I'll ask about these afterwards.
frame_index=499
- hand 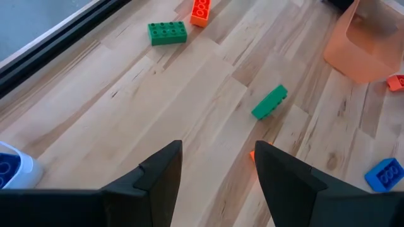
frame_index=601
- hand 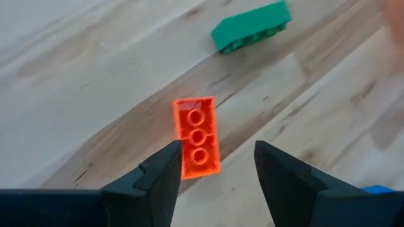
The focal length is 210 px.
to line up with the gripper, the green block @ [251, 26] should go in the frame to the left.
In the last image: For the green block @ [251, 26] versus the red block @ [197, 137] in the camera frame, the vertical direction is up.
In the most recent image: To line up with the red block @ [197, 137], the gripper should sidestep left.
